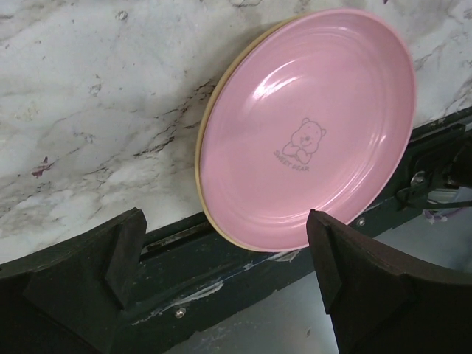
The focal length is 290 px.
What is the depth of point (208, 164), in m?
0.202
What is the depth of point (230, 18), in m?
0.190
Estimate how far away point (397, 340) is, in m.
0.069
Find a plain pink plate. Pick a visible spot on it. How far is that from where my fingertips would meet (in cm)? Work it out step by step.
Where the fingertips would meet: at (225, 217), depth ~ 14.9 cm
Plain pink plate: at (308, 127), depth ~ 24.3 cm
Ahead = object depth - fingertip depth = 24.3 - 14.9 = 9.4 cm
Right of the fingertips ~ 6.6 cm
Down from the fingertips ~ -6.4 cm
Straight-line distance = sqrt(ahead**2 + right**2 + down**2) = sqrt(9.4**2 + 6.6**2 + (-6.4)**2) = 13.1 cm
